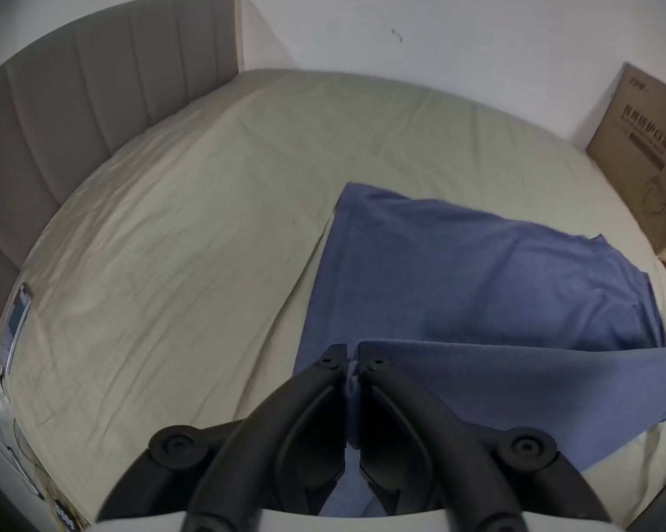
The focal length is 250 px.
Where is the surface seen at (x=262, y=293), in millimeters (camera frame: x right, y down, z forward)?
(-65, 26, 225)

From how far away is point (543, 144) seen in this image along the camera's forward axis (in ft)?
1.63

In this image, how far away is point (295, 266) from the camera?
24.3 centimetres

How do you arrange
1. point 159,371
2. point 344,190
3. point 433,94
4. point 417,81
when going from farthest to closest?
point 417,81, point 433,94, point 344,190, point 159,371

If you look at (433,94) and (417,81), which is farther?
(417,81)

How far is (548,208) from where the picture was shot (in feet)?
1.04

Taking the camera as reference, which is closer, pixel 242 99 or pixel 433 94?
pixel 242 99

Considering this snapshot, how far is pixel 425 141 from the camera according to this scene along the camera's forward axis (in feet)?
1.31

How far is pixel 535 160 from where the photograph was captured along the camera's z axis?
1.382 ft

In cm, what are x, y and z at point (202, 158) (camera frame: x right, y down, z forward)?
(-21.9, -17.0, 34.7)

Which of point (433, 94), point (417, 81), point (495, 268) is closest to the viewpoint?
point (495, 268)

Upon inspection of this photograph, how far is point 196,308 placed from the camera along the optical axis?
21.2cm

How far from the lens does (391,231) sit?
0.27 m

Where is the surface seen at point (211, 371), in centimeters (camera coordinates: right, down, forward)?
(-10.3, 9.0, 18.3)

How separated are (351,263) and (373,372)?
0.17 m

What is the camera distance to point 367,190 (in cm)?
30.9

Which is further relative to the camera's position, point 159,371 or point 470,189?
point 470,189

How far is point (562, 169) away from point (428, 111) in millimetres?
404

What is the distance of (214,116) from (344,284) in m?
0.50

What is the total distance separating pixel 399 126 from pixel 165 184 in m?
0.44

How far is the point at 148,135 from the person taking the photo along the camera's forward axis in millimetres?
420

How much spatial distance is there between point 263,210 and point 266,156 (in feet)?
0.41

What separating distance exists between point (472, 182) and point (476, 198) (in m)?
0.04
